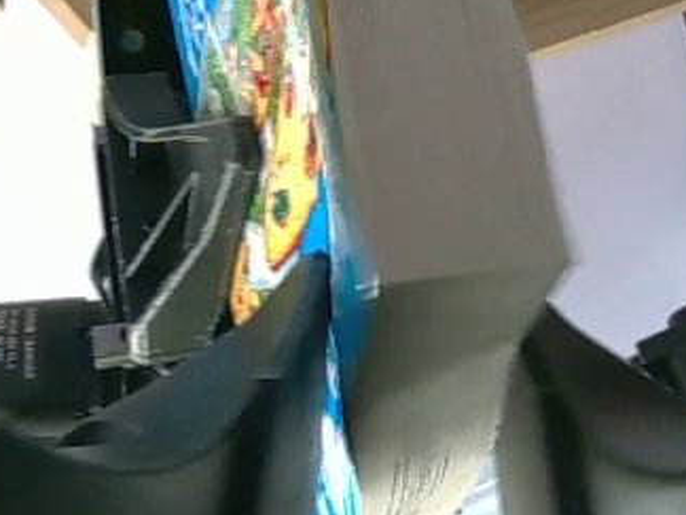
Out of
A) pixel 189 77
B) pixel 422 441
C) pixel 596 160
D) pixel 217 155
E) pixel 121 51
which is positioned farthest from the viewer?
pixel 596 160

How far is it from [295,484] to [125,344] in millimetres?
153

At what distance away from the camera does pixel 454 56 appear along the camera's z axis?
0.339ft

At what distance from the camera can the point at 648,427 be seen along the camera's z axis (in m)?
0.077

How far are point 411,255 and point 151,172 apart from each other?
17.4cm

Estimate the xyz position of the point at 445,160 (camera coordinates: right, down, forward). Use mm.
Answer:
(12, -12, 99)

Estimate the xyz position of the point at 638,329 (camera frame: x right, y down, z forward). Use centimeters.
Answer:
(29.9, 7.3, 82.7)

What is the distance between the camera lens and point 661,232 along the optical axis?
80.5cm

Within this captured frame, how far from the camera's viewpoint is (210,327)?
8.87 inches

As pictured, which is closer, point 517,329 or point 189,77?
point 517,329

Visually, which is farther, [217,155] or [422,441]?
[217,155]

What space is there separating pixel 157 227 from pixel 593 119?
2.119ft

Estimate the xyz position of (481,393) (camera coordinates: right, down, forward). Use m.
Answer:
(0.021, 0.020, 0.124)

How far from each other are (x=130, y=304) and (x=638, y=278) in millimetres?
680

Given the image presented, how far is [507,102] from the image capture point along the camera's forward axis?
10.2 centimetres

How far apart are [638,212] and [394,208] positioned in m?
0.764

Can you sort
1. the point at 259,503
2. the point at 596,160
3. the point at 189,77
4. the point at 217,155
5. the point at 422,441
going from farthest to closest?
1. the point at 596,160
2. the point at 189,77
3. the point at 217,155
4. the point at 422,441
5. the point at 259,503

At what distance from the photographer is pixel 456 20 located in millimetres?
105

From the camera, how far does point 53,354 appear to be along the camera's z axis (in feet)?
1.019

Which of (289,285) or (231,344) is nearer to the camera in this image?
(231,344)

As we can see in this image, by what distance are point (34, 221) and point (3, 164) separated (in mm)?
84

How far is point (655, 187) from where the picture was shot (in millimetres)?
798

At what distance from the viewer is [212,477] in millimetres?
66
